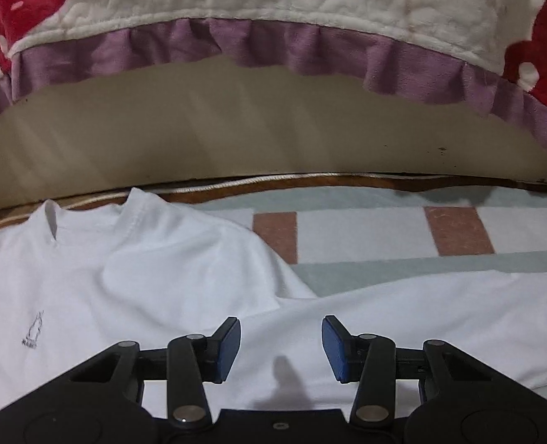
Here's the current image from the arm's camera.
What's the depth of the spot at pixel (150, 356) in this frame (metres)? Answer in JSON. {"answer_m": 0.084}
Range to the spot at pixel (191, 225) (metres)? Answer in JSON. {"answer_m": 0.305}
Estimate how far from the lens the spot at pixel (389, 400) is. I need it in metres. Answer in JSON. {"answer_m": 0.056}
Checking: how far is the spot at pixel (343, 4) from my camera right now (metres)? Answer in JSON. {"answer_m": 0.168}
Which is closer: the spot at pixel (340, 26), the spot at pixel (366, 172)? Answer in JSON. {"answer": "spot at pixel (340, 26)"}
Guess how far the spot at pixel (295, 19) is from the lens. I need it in metres. Answer in JSON. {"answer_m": 0.186}
